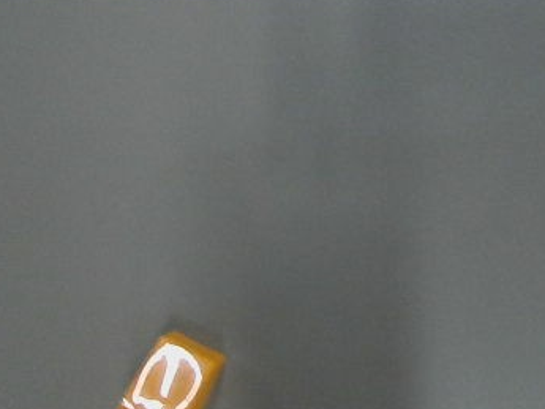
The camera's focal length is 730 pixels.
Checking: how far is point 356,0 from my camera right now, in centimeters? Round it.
~38 centimeters
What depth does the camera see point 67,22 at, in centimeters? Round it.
~42 centimeters
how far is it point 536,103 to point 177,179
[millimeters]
~195 millimeters
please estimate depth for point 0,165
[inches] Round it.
~17 inches
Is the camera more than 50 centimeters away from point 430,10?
no
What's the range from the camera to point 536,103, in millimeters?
~362 millimeters
